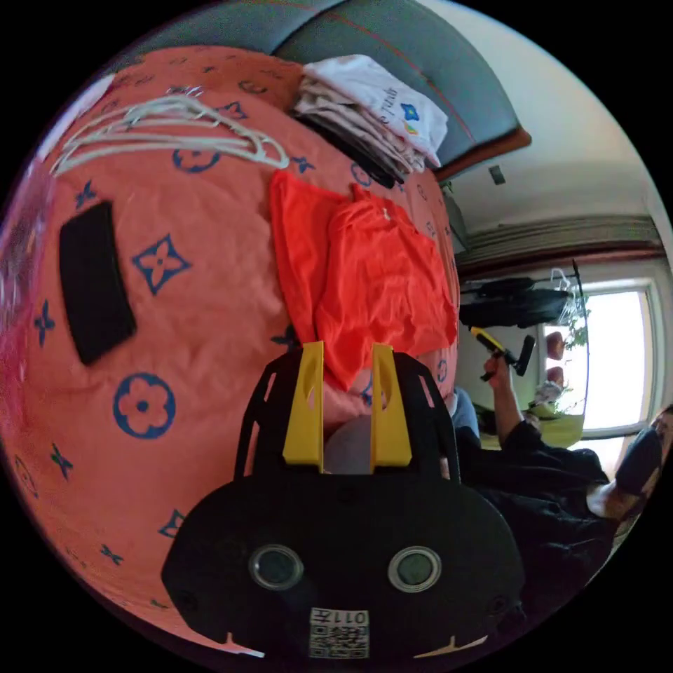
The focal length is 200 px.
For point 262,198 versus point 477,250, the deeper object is point 477,250.
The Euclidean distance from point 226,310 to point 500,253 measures 1.595 m.
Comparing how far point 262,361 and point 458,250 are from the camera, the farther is point 458,250.
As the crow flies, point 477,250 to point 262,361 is 1.591 m.
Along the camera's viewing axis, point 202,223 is 0.151 m out.
